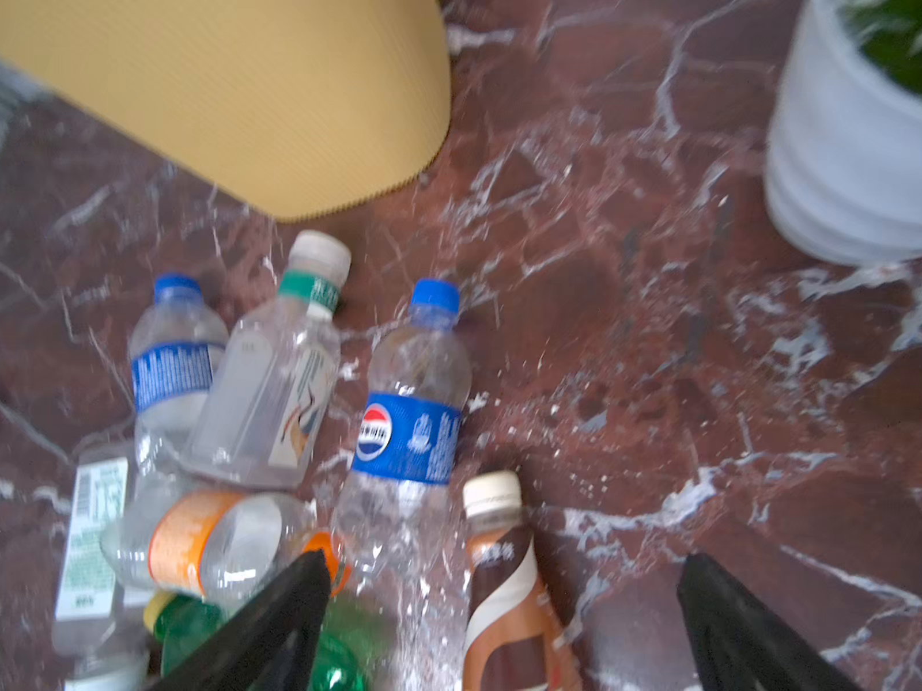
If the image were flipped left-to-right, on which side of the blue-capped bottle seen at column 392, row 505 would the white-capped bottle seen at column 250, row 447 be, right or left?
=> right
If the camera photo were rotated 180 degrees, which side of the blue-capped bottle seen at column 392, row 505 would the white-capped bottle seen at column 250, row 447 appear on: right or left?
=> right
